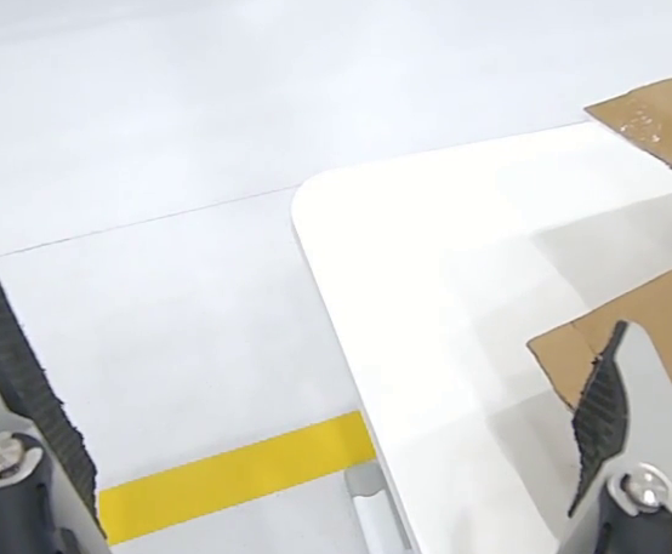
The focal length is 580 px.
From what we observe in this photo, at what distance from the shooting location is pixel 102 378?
1088 mm

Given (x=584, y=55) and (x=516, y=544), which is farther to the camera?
(x=584, y=55)

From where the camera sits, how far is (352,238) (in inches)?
17.78

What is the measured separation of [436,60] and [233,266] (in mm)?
955

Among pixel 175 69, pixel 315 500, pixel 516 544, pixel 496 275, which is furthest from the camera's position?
pixel 175 69

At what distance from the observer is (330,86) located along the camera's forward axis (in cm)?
166.5

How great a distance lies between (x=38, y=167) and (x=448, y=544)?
1.418m

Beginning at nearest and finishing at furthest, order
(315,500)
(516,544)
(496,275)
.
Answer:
(516,544) → (496,275) → (315,500)

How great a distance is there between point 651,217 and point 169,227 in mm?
1060

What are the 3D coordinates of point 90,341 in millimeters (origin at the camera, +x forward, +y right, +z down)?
(1138, -489, 128)

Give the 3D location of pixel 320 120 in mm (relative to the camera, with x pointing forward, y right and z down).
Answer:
(1577, -41, -419)

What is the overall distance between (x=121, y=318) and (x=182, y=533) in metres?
0.457

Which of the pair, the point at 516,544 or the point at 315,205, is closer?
the point at 516,544

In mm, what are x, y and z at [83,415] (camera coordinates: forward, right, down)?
(1041, -464, 253)

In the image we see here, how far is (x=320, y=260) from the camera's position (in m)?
0.437

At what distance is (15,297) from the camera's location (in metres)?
1.186

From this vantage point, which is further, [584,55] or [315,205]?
[584,55]

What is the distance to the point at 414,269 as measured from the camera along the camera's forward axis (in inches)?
17.20

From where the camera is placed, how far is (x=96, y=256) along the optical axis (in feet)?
4.145

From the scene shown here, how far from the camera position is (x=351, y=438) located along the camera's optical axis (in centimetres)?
105.1

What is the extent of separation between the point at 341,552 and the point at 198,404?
368 mm

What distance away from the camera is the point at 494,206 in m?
0.482

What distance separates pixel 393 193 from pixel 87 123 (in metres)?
1.296
